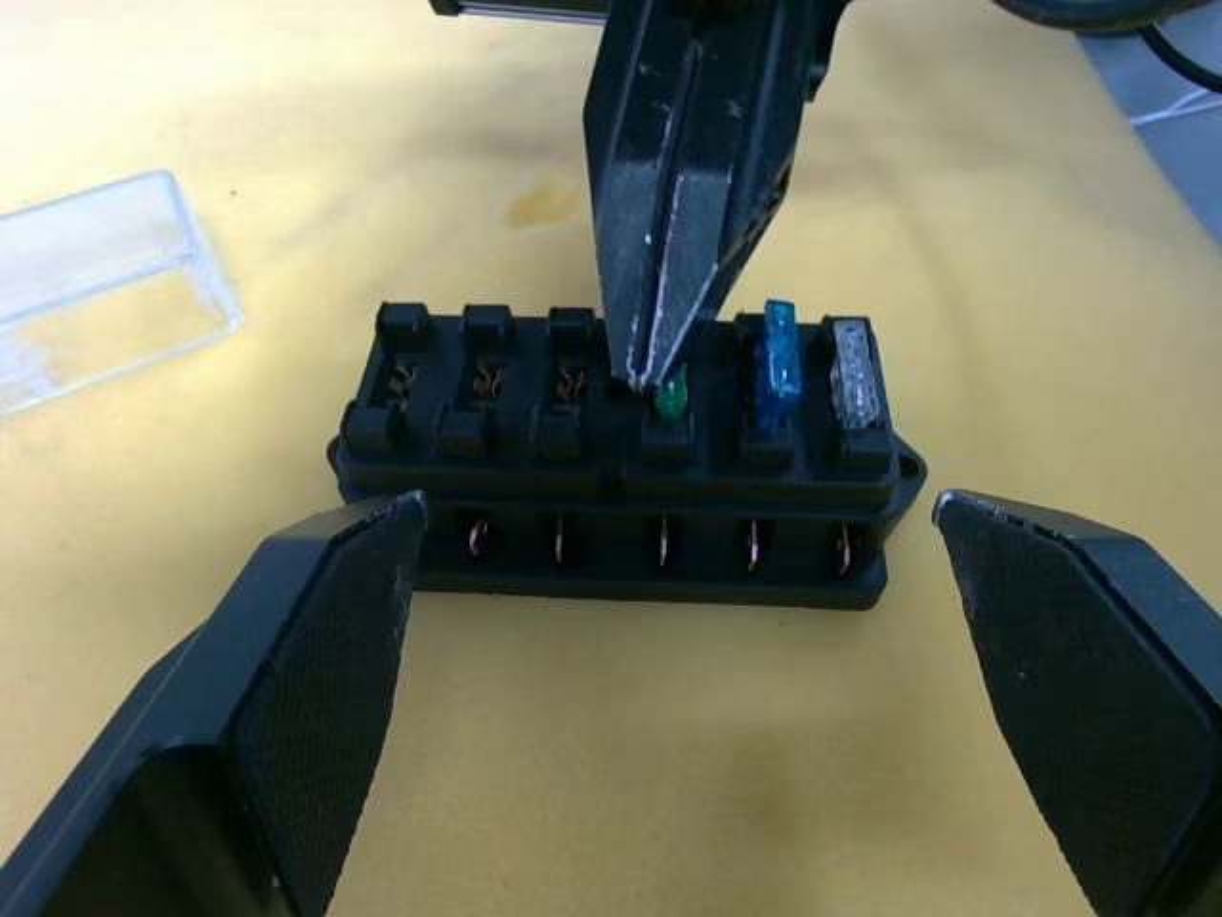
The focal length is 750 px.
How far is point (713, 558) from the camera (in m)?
0.120
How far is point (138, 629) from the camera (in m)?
0.123
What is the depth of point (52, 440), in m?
0.146
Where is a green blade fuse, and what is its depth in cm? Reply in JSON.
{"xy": [778, 354], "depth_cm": 10.5}
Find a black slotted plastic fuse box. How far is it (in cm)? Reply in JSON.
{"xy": [569, 491], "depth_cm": 11.2}
